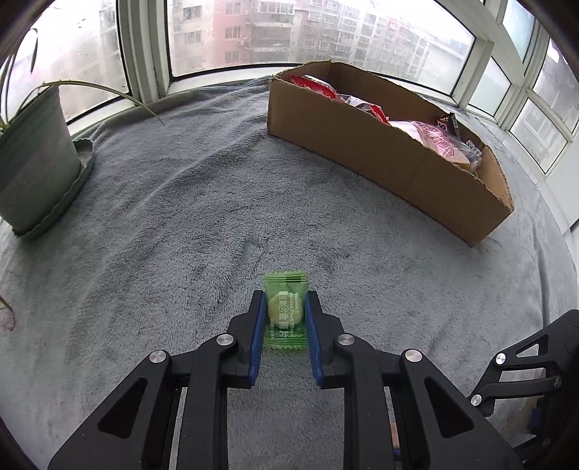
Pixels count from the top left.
[request] The small green candy packet at (285, 311) is how far from the camera?
(A) 11.0 centimeters
(B) 22.5 centimeters
(C) 2.6 centimeters
(D) 5.4 centimeters
[reply] (A) 11.0 centimeters
[request] Looking at this photo, what's the depth of the brown cardboard box at (380, 152)?
(A) 7.3 centimeters
(B) 33.9 centimeters
(C) 15.7 centimeters
[reply] (C) 15.7 centimeters
[request] Next: the spot at (369, 306) or the spot at (427, 181), which is closer to the camera?
(A) the spot at (369, 306)
(B) the spot at (427, 181)
[reply] (A) the spot at (369, 306)
[request] Tell me the distance between the small green candy packet at (285, 311) and the spot at (288, 109).
(A) 16.4 centimeters
(B) 9.5 centimeters
[reply] (A) 16.4 centimeters
